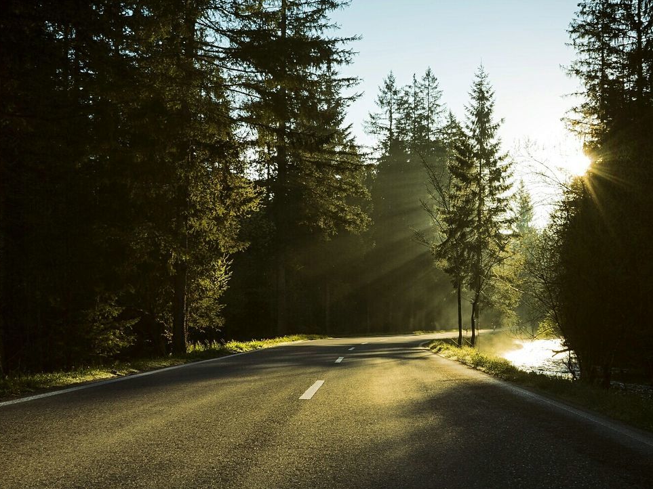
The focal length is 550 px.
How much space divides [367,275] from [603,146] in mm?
42818

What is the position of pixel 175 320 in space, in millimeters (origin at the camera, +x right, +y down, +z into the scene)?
(-4730, 2370, 17122)

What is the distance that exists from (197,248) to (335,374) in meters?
8.15

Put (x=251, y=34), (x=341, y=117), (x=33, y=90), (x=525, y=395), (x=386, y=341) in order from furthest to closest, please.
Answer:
(x=341, y=117) > (x=386, y=341) > (x=251, y=34) > (x=33, y=90) > (x=525, y=395)

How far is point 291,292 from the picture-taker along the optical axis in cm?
4946

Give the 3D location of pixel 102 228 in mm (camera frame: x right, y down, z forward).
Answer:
(-5973, -426, 14459)

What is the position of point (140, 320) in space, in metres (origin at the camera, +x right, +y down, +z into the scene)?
(-7.00, 2.87, 20.48)

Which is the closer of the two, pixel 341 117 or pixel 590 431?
pixel 590 431

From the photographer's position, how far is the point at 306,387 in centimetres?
845

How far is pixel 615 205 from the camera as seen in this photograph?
1189 cm

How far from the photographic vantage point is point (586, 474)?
4026 millimetres

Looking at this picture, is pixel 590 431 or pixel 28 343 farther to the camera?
pixel 28 343

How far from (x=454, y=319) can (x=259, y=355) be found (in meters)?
59.6

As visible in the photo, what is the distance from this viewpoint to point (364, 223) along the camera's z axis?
35.3 m

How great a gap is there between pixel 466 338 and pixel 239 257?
66.9ft

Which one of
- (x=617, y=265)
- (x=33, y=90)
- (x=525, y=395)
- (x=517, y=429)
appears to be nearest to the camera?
(x=517, y=429)

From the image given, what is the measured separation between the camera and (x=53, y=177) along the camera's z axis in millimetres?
14885

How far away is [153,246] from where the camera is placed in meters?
15.0

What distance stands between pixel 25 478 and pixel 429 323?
207 feet

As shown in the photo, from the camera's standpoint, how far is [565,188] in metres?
13.6

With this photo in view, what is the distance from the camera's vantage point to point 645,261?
11.2m

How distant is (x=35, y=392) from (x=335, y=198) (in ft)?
88.2

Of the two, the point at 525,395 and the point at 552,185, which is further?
the point at 552,185
